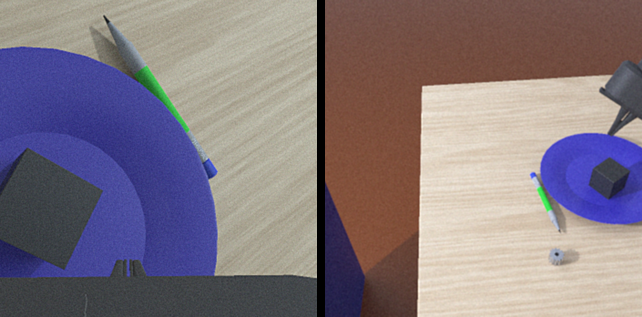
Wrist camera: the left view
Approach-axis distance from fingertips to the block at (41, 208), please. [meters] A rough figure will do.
Estimated 0.04 meters.
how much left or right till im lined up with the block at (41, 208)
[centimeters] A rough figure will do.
4 centimeters to the left, approximately.
